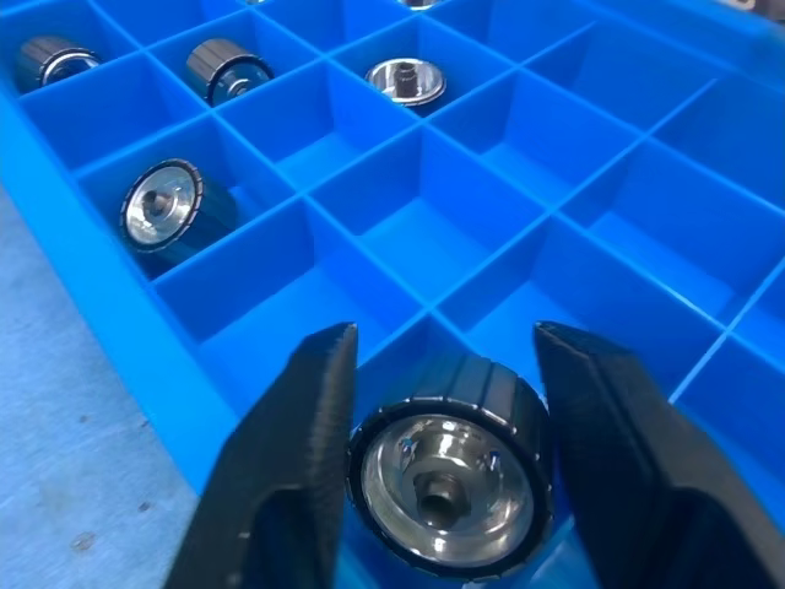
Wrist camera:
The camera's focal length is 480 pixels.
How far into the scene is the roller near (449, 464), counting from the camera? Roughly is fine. Maybe 8cm.
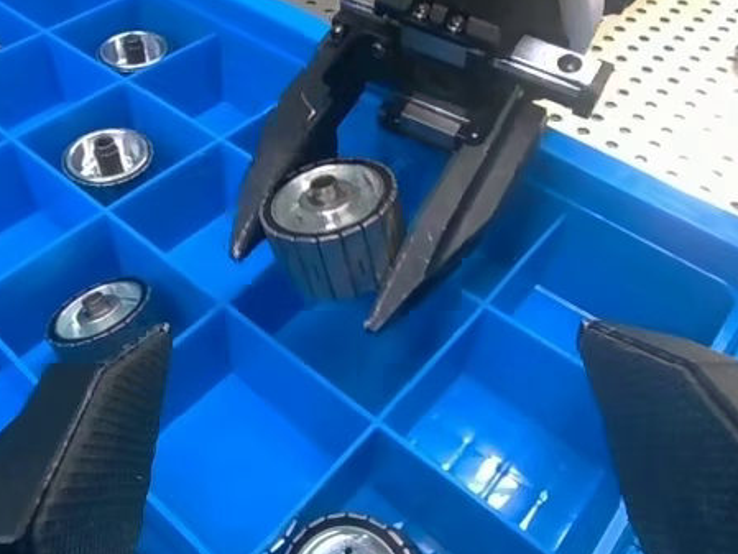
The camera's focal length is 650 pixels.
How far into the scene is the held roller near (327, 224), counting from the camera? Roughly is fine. Maybe 16cm.
